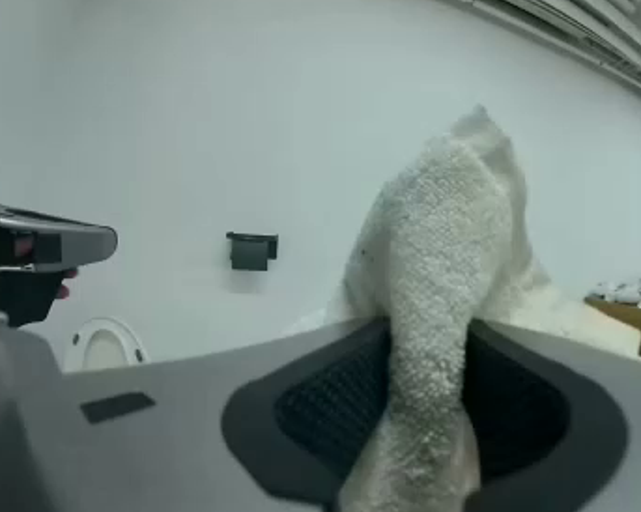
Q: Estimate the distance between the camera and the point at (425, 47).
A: approx. 43.7 in
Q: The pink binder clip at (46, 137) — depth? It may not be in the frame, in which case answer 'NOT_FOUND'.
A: NOT_FOUND
